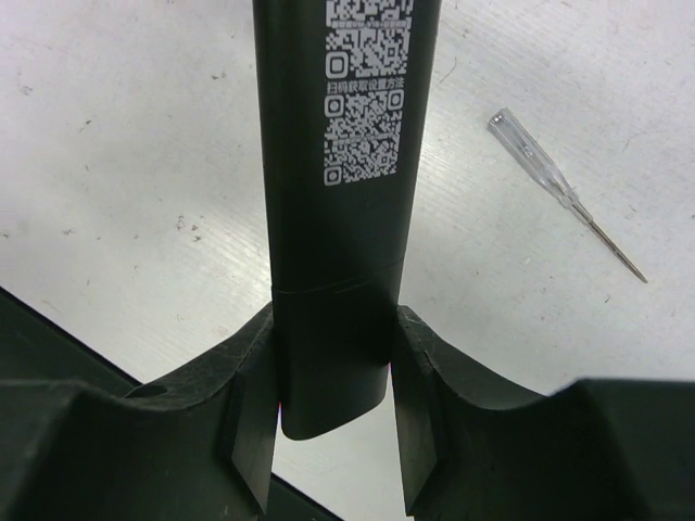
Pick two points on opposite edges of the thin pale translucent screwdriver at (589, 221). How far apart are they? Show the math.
True size ≈ 13.4 cm
Edges: (495, 115), (641, 280)
Apparent size = √((641 - 495)² + (280 - 115)²) = 220 px
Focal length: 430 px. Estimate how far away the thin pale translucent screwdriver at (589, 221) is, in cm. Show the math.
Distance = focal length × true size / apparent size = 430 × 13.4 / 220 = 26.2 cm
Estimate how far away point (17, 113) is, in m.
0.305
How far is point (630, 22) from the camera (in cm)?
24.7
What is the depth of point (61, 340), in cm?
31.4
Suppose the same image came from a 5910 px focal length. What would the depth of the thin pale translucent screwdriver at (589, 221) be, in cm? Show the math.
Distance = focal length × true size / apparent size = 5910 × 13.4 / 220 = 360.0 cm
